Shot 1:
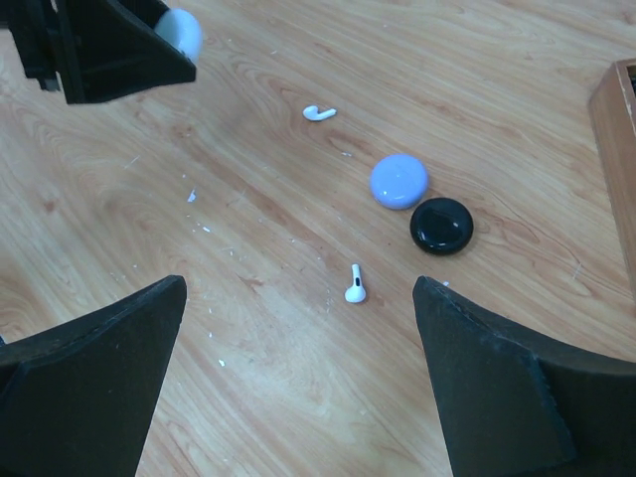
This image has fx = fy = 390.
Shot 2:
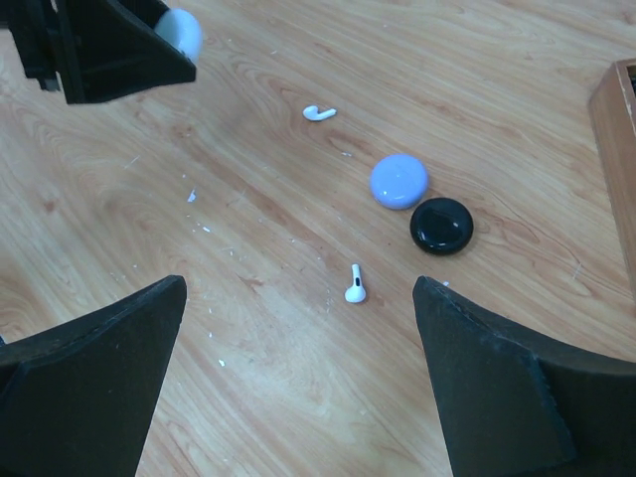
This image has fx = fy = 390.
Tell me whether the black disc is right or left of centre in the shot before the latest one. right
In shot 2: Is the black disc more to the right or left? right
